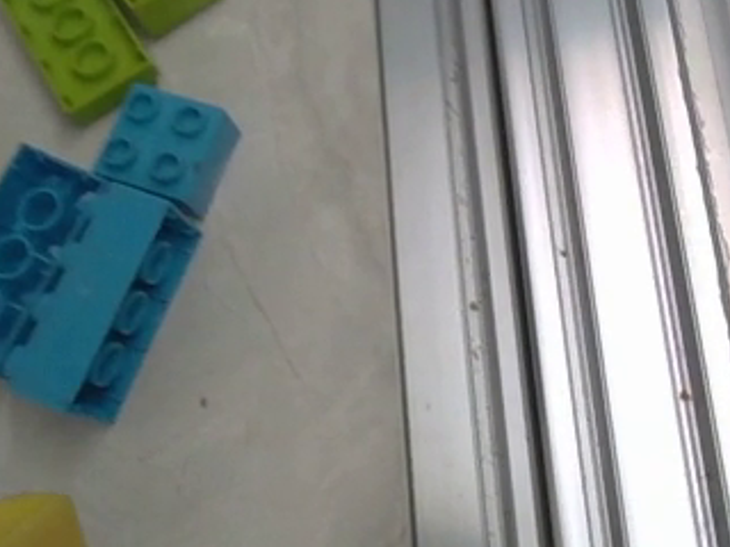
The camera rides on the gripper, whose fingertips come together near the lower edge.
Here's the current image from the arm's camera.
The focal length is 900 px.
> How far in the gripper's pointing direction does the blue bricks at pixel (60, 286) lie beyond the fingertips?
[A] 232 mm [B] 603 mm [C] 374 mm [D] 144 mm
[D] 144 mm
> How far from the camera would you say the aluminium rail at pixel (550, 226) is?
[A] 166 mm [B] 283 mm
[B] 283 mm
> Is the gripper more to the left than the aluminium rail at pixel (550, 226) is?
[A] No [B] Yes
[B] Yes
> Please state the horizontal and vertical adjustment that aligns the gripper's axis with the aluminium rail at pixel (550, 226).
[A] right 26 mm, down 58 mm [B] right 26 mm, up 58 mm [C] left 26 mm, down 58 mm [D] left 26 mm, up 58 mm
[A] right 26 mm, down 58 mm
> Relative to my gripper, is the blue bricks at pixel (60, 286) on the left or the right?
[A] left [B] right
[A] left
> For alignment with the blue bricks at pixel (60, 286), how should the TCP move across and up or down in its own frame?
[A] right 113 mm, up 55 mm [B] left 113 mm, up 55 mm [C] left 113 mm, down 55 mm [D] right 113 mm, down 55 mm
[C] left 113 mm, down 55 mm
